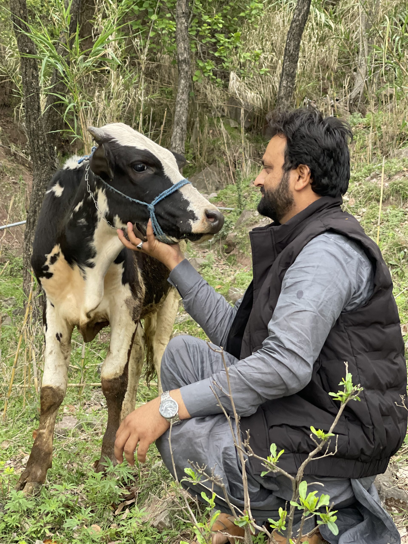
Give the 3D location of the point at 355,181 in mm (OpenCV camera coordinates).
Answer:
(2160, -1289, 7793)

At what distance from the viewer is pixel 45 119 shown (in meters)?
5.73

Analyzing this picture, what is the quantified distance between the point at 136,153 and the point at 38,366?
2.28 meters

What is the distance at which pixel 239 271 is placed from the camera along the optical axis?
721 cm

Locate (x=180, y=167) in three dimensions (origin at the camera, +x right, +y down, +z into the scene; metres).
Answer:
(-0.16, -0.69, 3.63)

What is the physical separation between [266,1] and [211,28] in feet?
5.41

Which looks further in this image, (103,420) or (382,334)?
(103,420)

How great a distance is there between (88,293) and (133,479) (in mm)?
1103

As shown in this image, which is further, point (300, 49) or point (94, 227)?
point (300, 49)

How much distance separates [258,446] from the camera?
2.34 metres

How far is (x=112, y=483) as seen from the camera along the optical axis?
2857 mm

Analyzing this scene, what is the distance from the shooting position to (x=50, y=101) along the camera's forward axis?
18.4ft

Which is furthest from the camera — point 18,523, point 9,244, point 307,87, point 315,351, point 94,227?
point 307,87

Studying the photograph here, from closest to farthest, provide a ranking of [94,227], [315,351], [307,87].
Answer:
1. [315,351]
2. [94,227]
3. [307,87]

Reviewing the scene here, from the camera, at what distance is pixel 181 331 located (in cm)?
570

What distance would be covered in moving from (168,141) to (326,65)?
3.29 meters

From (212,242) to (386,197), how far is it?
101 inches

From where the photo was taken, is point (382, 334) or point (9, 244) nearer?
point (382, 334)

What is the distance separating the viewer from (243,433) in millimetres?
2387

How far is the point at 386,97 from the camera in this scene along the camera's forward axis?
31.0 feet

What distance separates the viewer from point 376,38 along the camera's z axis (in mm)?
10117

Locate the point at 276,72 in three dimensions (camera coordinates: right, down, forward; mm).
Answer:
(1335, -3640, 9977)

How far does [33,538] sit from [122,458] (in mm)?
633
